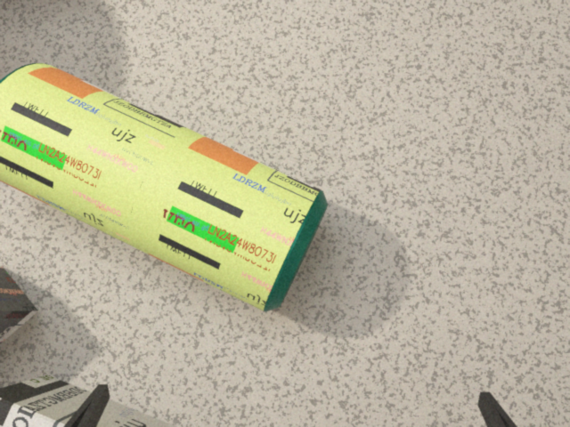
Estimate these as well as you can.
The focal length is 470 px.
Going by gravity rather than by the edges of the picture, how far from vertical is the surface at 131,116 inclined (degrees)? 49
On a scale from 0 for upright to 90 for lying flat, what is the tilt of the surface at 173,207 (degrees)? 74
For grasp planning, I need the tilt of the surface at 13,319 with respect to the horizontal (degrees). 90
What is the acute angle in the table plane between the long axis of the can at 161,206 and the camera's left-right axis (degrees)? 26
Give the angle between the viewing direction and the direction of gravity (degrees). 11
